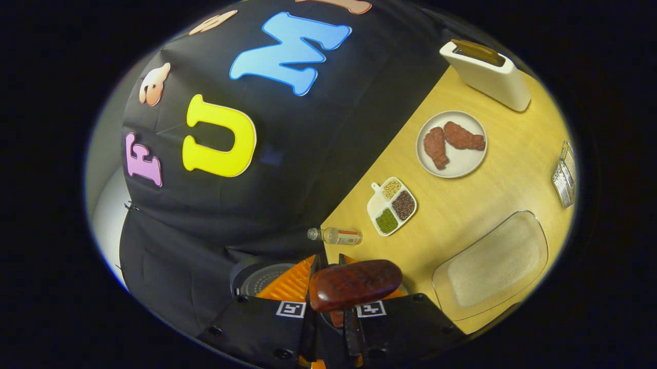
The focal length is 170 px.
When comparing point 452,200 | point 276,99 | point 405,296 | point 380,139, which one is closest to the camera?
point 405,296

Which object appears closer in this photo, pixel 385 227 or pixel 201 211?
pixel 385 227

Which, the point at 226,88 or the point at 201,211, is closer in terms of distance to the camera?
the point at 226,88

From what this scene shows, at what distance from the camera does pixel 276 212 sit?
67.5 centimetres

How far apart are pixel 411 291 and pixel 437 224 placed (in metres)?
0.22

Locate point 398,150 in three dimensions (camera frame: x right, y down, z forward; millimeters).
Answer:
(228, -139, 499)

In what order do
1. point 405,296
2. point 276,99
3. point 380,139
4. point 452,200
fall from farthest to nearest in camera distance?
point 380,139 → point 276,99 → point 452,200 → point 405,296

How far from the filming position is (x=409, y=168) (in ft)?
1.46

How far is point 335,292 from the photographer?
5.8 cm

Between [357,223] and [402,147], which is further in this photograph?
[357,223]

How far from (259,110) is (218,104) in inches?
5.92

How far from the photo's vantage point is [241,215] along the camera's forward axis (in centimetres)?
63.9

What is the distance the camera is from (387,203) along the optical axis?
0.47m

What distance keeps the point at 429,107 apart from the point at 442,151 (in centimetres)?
20.2

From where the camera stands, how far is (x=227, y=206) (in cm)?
59.9

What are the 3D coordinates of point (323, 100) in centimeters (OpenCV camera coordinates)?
(-1.9, -30.4, 43.8)

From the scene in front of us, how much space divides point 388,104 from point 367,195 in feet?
1.24

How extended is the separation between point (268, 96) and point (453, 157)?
21.49 inches

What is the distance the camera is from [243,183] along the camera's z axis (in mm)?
556

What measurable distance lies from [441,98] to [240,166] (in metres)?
0.72

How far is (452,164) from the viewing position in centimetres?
31.7

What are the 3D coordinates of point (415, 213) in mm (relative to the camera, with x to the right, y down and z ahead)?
(232, 80, 394)

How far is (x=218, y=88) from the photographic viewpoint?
0.33 meters
